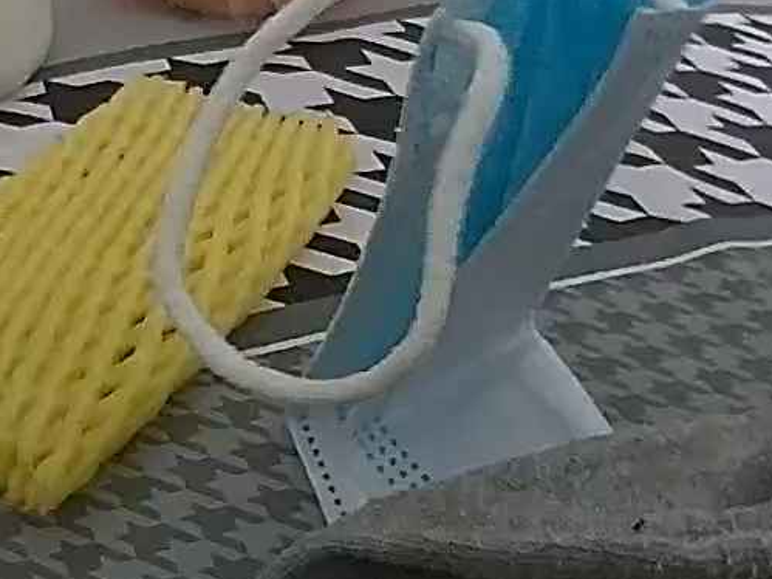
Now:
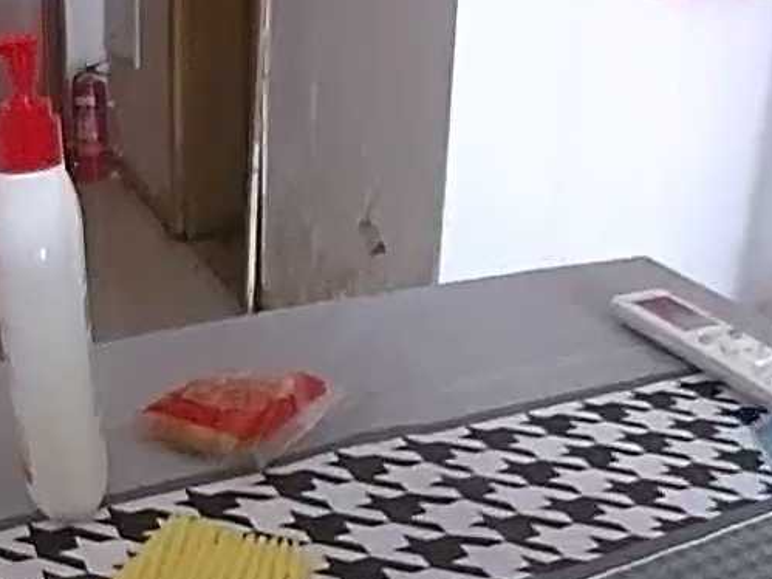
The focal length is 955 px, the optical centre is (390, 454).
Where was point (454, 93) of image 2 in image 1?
out of view
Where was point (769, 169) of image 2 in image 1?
out of view
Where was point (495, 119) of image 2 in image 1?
out of view
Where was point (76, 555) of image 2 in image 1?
out of view
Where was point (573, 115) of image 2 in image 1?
out of view
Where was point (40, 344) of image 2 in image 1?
out of view
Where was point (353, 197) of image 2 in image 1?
out of view
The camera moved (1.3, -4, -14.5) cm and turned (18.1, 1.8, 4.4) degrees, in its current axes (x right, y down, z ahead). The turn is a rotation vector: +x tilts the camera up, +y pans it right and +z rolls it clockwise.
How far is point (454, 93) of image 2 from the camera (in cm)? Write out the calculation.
Match in image 1: out of view, so can't triangulate
Estimated depth ≈ 138.9 cm
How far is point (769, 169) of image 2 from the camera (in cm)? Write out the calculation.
Match in image 1: out of view, so can't triangulate
Estimated depth ≈ 178.0 cm
